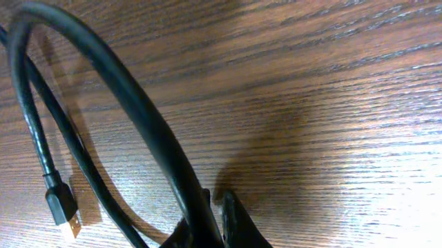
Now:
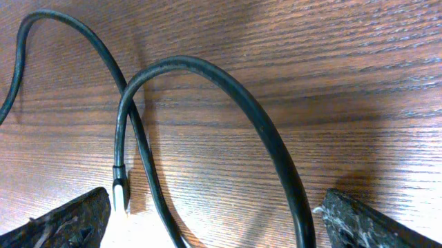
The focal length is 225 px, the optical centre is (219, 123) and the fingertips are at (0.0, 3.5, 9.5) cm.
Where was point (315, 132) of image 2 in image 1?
[243, 100]
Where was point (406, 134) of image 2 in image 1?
[333, 90]
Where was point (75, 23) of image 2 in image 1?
out of view
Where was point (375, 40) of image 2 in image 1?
out of view
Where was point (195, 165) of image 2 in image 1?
[127, 153]
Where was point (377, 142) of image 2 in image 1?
[306, 103]
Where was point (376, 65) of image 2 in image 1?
[296, 15]
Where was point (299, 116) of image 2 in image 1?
[224, 84]
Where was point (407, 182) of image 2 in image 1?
[339, 143]
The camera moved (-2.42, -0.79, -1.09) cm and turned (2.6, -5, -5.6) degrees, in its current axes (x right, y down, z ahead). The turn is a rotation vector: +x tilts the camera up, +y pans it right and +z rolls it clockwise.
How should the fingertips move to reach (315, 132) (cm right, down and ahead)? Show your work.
Match in image 1: (243, 100)
Lens distortion: small
With the camera's turn undone = (243, 100) rotated by (-2.6, 5, 5.6) degrees = (265, 113)
Shift in x = 265 − 315 = -50 px
Pixels from centre = 265 − 219 = 46 px
Depth = (focal length × move right − pixels from centre × move ahead) / shift = (225 × (-2.42) − 46 × (-1.09)) / (-50) = (-544.5 − (-50.14)) / (-50) = -494.36 / (-50) = 9.9 cm
Right of the camera = (x − centre x) × depth / focal length = (315 − 219) × 9.9 / 225 = 4.2 cm
Down from the camera = (y − centre y) × depth / focal length = (132 − 123) × 9.9 / 225 = 0.4 cm
Offset = (right, down, depth) − fingertips = (4.2, 0.4, 9.9) − (0.0, 3.5, 9.5) = (4.2, -3.1, 0.4) cm
Between the fingers? no
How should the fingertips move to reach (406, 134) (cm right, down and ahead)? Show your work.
Match in image 1: (333, 90)
Lens distortion: small
With the camera's turn undone = (333, 90) rotated by (-2.6, 5, 5.6) degrees = (361, 112)
Shift in x = 361 − 406 = -45 px
Pixels from centre = 361 − 219 = 142 px
Depth = (focal length × move right − pixels from centre × move ahead) / shift = (225 × (-2.42) − 142 × (-1.09)) / (-45) = (-544.5 − (-154.78)) / (-45) = -389.72 / (-45) = 8.7 cm
Right of the camera = (x − centre x) × depth / focal length = (406 − 219) × 8.7 / 225 = 7.2 cm
Down from the camera = (y − centre y) × depth / focal length = (134 − 123) × 8.7 / 225 = 0.4 cm
Offset = (right, down, depth) − fingertips = (7.2, 0.4, 8.7) − (0.0, 3.5, 9.5) = (7.2, -3.1, -0.8) cm
Between the fingers? no
